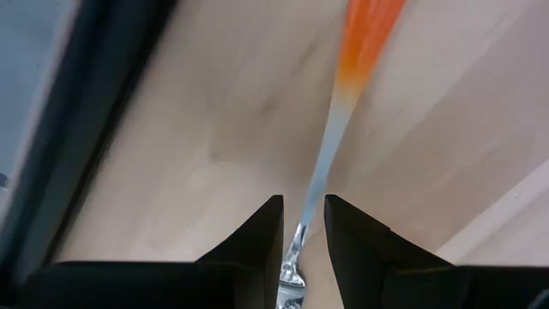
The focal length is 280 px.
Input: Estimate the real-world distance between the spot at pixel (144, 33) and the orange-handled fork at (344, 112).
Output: around 77 mm
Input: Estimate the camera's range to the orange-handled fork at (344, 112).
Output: around 105 mm
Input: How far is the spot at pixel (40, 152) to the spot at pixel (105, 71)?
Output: around 52 mm
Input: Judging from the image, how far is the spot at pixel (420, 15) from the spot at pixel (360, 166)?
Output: around 56 mm
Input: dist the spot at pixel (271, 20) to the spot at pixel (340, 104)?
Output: around 39 mm
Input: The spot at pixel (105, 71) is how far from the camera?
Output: around 100 mm
